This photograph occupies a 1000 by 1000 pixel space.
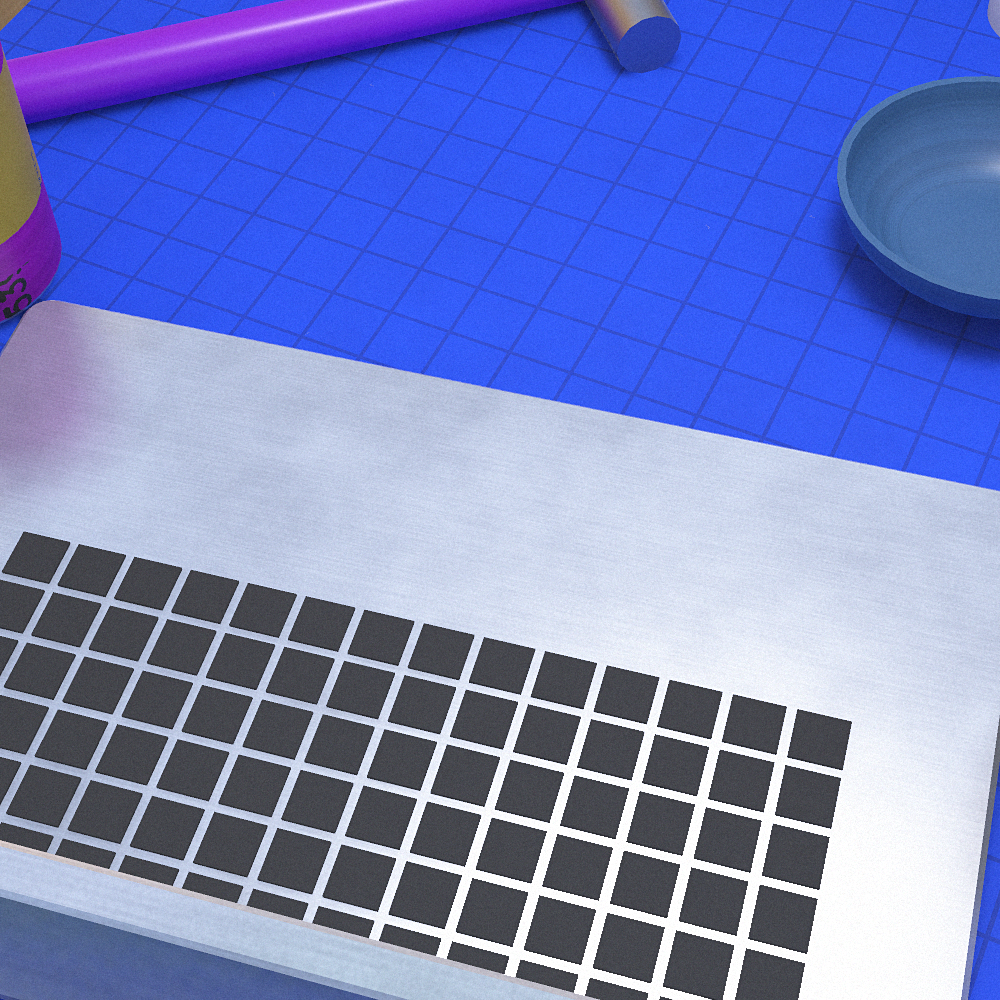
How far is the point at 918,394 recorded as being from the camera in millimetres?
604

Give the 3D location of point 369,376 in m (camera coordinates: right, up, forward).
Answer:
(-0.044, 0.042, 0.599)

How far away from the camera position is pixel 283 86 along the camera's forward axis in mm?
710

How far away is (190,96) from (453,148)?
4.36 inches

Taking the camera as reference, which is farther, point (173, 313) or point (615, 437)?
point (173, 313)

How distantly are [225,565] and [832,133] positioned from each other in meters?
0.30

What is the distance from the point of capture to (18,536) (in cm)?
56.2

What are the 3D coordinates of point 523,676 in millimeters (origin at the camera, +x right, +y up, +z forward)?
(7, -52, 525)

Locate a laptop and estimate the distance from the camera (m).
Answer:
(470, 691), 0.522 m

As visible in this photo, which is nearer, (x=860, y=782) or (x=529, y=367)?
(x=860, y=782)

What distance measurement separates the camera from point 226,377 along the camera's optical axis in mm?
601

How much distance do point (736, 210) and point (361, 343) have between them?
15.1cm

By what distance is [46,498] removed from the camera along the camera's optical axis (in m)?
0.57

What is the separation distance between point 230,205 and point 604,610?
23.5cm

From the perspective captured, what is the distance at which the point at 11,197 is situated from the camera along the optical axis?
60.1cm

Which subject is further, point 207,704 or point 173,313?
point 173,313

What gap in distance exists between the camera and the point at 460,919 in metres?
0.48

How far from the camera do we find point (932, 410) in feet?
1.97
